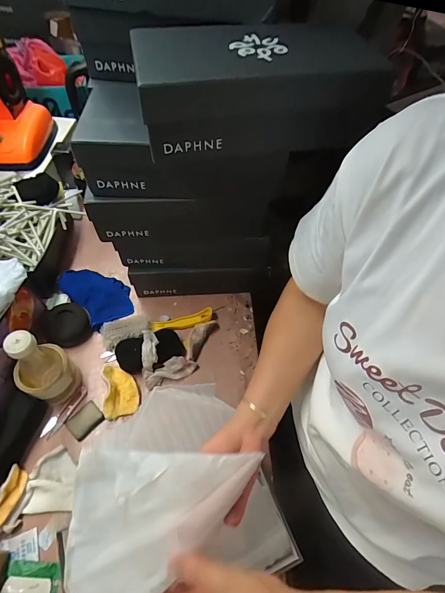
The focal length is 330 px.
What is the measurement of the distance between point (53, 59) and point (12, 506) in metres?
1.056

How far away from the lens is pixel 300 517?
74.0 centimetres

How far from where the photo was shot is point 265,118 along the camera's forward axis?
0.391 metres

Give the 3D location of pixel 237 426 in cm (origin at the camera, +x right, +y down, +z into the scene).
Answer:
(1.9, 17.4, 43.7)

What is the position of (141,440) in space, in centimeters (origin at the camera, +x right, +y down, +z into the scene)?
(-11.9, 21.2, 48.1)

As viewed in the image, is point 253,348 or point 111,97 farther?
point 253,348

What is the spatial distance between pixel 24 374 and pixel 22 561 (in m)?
0.270

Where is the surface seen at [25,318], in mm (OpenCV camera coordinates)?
(-373, 42, 619)

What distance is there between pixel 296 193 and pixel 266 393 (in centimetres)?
30.5

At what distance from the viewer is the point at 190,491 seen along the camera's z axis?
1.207ft

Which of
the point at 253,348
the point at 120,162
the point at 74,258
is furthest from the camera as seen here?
the point at 74,258

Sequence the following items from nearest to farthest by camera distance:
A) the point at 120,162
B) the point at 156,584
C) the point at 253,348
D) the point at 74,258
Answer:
the point at 156,584 < the point at 120,162 < the point at 253,348 < the point at 74,258

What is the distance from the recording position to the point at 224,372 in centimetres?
65.8

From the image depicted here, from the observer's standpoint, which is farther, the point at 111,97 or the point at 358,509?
the point at 111,97

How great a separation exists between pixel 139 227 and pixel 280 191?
9.48 inches

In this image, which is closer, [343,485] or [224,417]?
[343,485]

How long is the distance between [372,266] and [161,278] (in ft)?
1.650

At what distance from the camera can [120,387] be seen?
620 millimetres

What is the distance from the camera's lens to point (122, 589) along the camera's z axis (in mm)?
342

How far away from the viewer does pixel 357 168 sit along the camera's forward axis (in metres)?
0.262

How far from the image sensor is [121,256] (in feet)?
2.085

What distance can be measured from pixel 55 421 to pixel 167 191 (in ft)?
1.489

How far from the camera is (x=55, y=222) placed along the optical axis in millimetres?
718
